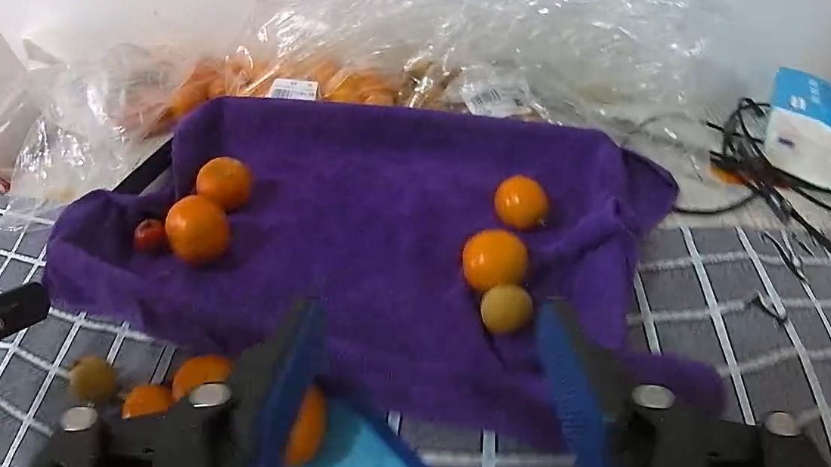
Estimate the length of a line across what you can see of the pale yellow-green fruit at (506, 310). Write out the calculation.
Real size ≈ 2.4 cm
Edges: (506, 285), (506, 334)
Size in the image = 334 - 285 = 49 px
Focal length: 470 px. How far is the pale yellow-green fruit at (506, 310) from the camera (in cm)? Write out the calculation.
Depth = focal length × real size / size in the image = 470 × 2.4 / 49 = 23.0 cm
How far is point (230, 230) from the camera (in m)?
0.264
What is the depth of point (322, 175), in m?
0.334
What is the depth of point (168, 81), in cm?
39.6
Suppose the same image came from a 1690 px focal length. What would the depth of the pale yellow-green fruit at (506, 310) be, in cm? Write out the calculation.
Depth = focal length × real size / size in the image = 1690 × 2.4 / 49 = 82.8 cm
